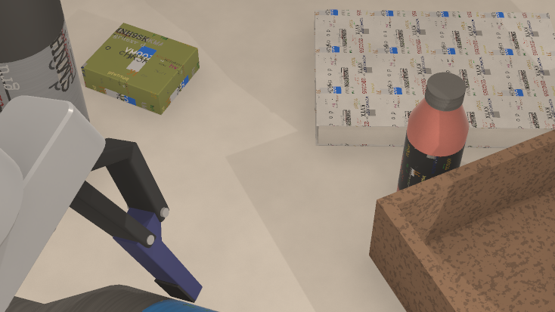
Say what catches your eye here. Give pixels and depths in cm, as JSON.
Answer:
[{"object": "box", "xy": [141, 68], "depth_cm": 81.3}, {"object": "book", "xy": [415, 46], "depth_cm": 83.5}, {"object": "bottle", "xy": [435, 131], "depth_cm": 65.4}]

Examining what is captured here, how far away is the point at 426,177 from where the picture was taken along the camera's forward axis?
2.260 ft

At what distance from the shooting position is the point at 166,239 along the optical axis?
71.5 centimetres

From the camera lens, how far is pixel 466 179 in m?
0.664

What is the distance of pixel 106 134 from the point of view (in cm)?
79.5

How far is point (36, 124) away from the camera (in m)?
0.333

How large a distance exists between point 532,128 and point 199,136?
0.308m

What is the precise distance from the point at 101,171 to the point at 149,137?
57 mm

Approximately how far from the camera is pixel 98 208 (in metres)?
0.361

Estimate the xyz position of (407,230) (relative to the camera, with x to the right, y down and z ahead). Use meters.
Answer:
(0.098, 0.056, 0.628)

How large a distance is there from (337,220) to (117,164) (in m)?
0.371

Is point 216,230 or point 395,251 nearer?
point 395,251

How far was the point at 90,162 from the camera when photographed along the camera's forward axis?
342mm

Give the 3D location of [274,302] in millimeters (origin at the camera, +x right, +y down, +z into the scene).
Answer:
(-2, 117, 674)

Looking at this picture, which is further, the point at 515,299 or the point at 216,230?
the point at 216,230

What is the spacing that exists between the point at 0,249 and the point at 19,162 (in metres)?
0.034

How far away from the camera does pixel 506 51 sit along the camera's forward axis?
0.829 meters
